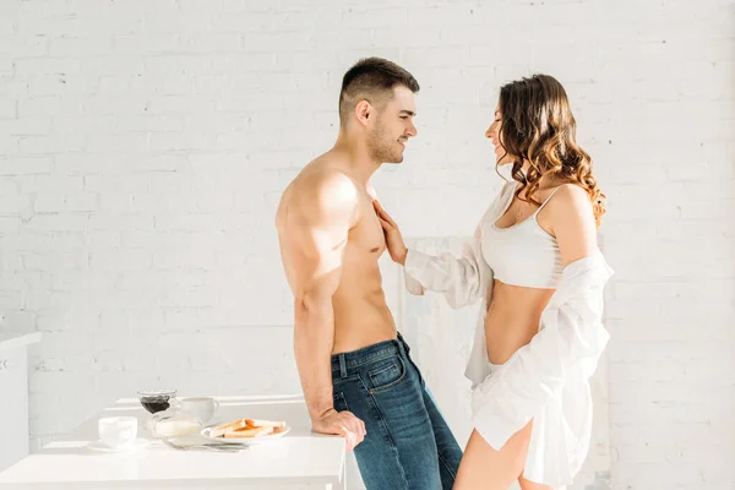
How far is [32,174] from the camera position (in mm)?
3869

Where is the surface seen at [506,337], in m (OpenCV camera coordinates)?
(0.39, 0.26, 2.46)

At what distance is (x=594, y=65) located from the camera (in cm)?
379

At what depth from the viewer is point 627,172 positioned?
382 centimetres

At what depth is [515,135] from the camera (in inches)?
99.1

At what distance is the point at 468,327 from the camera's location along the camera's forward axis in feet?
12.3

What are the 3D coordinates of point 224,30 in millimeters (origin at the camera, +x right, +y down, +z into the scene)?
(-631, -950, 3822)

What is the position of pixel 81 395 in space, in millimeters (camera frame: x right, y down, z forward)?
(-1296, 680, 3918)

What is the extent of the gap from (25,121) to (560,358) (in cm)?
272

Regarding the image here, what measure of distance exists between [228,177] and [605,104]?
1.70 meters

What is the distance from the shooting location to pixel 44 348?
3.90 meters

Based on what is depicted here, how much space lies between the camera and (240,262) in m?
3.87

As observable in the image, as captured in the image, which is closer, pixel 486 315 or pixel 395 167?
pixel 486 315

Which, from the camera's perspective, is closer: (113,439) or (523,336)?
(113,439)

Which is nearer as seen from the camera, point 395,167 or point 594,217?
point 594,217

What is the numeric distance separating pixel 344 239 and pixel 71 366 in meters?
2.11

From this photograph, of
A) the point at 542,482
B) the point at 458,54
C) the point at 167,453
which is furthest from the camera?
the point at 458,54

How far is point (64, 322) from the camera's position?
3900 mm

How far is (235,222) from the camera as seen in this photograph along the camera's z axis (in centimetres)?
385

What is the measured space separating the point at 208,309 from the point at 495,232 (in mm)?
1770

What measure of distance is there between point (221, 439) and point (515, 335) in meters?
0.89

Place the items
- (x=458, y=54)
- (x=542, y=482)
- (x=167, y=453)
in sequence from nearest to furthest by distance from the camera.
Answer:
1. (x=167, y=453)
2. (x=542, y=482)
3. (x=458, y=54)

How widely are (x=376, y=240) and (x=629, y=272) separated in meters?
1.72
